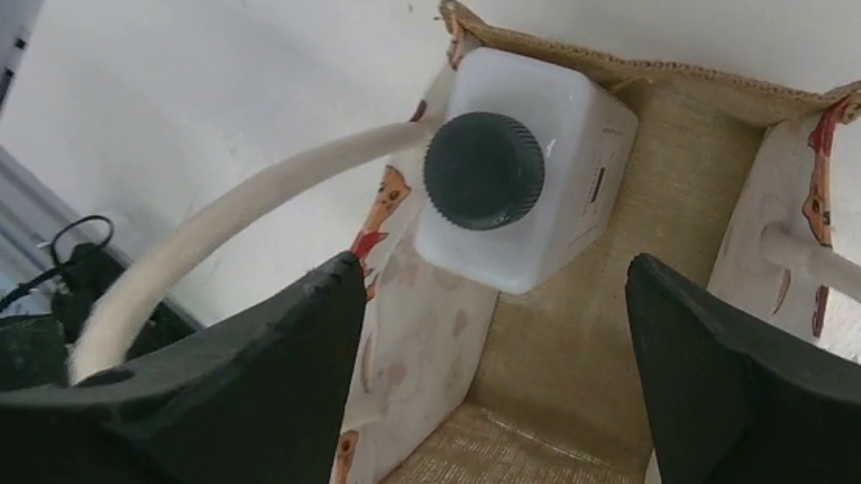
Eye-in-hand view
* **the dark grey cap est. width:** 3.5 centimeters
